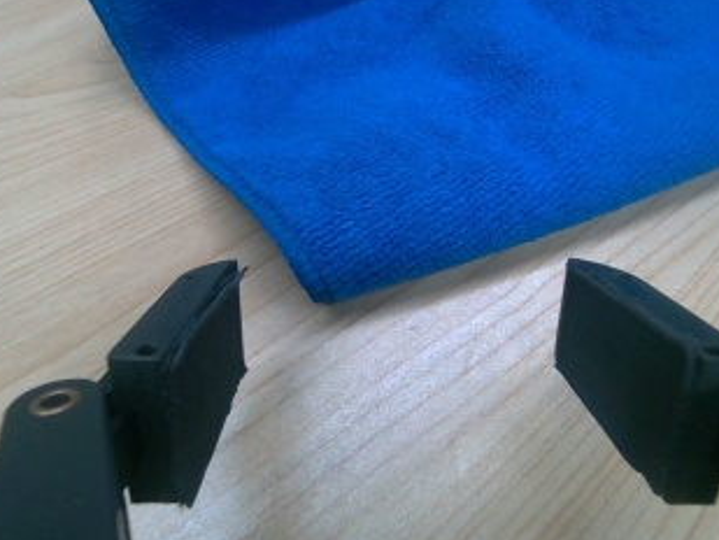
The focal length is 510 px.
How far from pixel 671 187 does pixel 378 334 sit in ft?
0.31

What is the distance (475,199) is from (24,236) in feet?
0.42

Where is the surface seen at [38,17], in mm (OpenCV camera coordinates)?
(-127, -100, 195)

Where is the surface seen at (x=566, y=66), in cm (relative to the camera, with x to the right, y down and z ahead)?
(6.4, -6.3, 15.7)

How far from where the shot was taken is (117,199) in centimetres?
14.9

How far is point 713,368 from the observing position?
0.07m

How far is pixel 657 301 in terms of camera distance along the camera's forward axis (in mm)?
81

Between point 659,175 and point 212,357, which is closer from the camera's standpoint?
point 212,357

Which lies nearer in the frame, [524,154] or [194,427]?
[194,427]

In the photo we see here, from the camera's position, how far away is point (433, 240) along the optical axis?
127 millimetres

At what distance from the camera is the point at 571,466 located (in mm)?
111

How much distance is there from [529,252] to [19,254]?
0.14 meters

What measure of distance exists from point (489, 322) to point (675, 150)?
0.07 meters

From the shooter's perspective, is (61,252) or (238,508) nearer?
(238,508)

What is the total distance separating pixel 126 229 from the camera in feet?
0.47

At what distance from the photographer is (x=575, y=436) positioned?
11.5cm

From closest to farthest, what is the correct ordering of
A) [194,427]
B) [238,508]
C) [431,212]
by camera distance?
[194,427], [238,508], [431,212]

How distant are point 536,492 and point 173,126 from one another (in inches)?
5.57

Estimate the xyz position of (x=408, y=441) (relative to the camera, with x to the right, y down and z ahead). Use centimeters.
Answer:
(1.1, 3.8, 11.4)

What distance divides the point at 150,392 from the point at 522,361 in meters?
0.09

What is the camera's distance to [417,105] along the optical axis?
150 millimetres

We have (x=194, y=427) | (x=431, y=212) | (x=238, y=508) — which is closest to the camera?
(x=194, y=427)

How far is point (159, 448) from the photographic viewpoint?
2.60 inches
